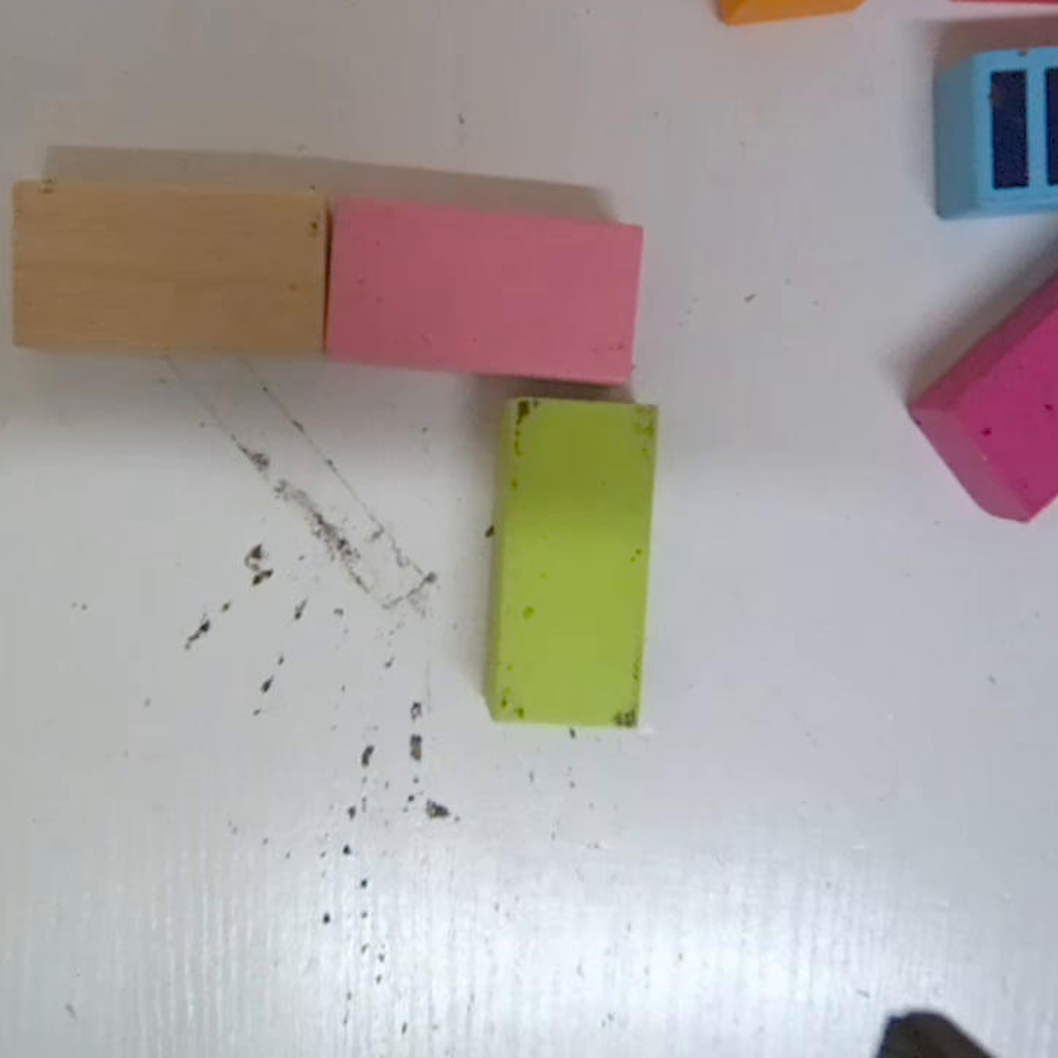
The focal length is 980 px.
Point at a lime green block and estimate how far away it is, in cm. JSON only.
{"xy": [574, 562], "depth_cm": 18.9}
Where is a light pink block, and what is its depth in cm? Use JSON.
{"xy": [482, 291], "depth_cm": 18.5}
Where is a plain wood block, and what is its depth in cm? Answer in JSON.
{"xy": [170, 269], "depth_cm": 18.4}
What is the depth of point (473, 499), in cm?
20.2
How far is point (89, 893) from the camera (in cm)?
20.5
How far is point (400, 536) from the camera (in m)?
0.20
